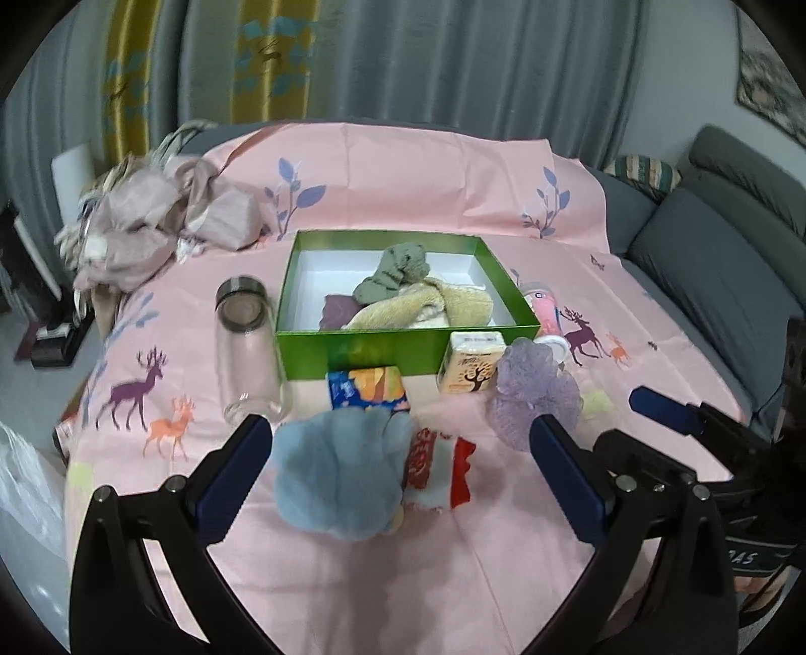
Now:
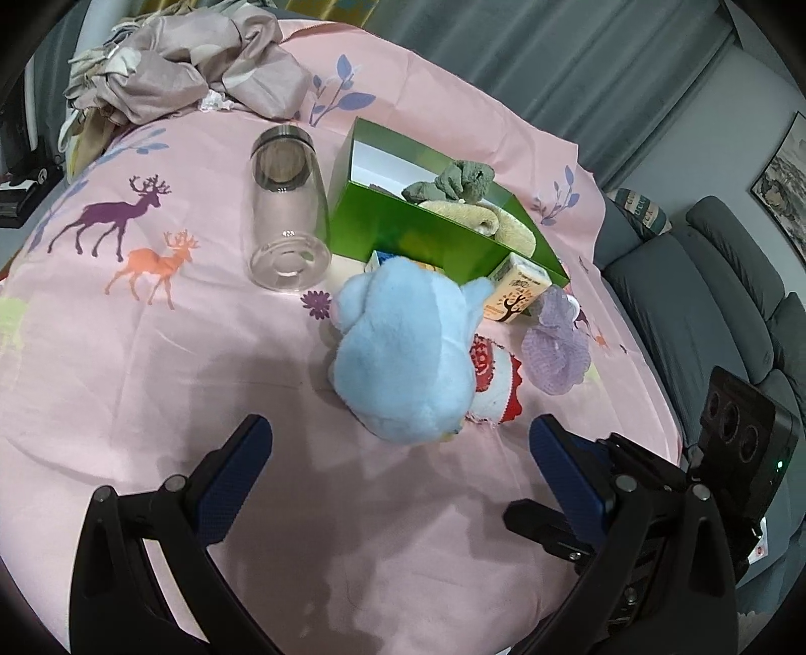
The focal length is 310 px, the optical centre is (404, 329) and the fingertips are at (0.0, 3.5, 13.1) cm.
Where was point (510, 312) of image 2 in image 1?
[477, 382]
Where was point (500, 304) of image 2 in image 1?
[462, 380]
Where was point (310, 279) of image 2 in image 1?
[276, 417]
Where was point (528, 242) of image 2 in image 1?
[482, 303]
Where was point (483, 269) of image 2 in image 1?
[441, 349]
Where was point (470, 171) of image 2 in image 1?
[400, 256]
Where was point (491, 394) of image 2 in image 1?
[432, 489]
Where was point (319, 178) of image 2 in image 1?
[273, 318]
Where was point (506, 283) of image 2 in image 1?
[454, 365]
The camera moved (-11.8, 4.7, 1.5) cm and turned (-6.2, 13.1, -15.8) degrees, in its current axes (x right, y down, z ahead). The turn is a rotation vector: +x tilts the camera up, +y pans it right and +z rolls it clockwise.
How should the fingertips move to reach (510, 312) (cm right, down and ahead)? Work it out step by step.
Match in image 1: (477, 382)
Lens distortion: small
With the camera's turn undone = (477, 382) rotated by (6.2, -13.1, 15.8) degrees = (393, 355)
Disparity in x = 393 - 510 = -117 px
Pixels from centre = 393 - 404 = -11 px
Depth = (focal length * move right - pixels from centre * move ahead) / disparity = (310 * (-11.8) - (-11) * 1.5) / (-117) = (-3658 - (-16.5)) / (-117) = -3641.5 / (-117) = 31.1 cm
Right of the camera ≈ 11.1 cm
Down from the camera ≈ -1.8 cm
Offset = (right, down, depth) - fingertips = (11.1, -1.8, 31.1) - (0.0, 3.5, 13.1) = (11.1, -5.3, 18.0) cm
Would closing now pinch that exact spot? no
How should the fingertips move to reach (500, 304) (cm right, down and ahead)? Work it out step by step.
Match in image 1: (462, 380)
Lens distortion: small
With the camera's turn undone = (462, 380) rotated by (6.2, -13.1, 15.8) degrees = (380, 350)
Disparity in x = 380 - 500 = -120 px
Pixels from centre = 380 - 404 = -24 px
Depth = (focal length * move right - pixels from centre * move ahead) / disparity = (310 * (-11.8) - (-24) * 1.5) / (-120) = (-3658 - (-36)) / (-120) = -3622 / (-120) = 30.2 cm
Right of the camera ≈ 9.7 cm
Down from the camera ≈ -2.5 cm
Offset = (right, down, depth) - fingertips = (9.7, -2.5, 30.2) - (0.0, 3.5, 13.1) = (9.7, -6.0, 17.1) cm
Would closing now pinch that exact spot? no
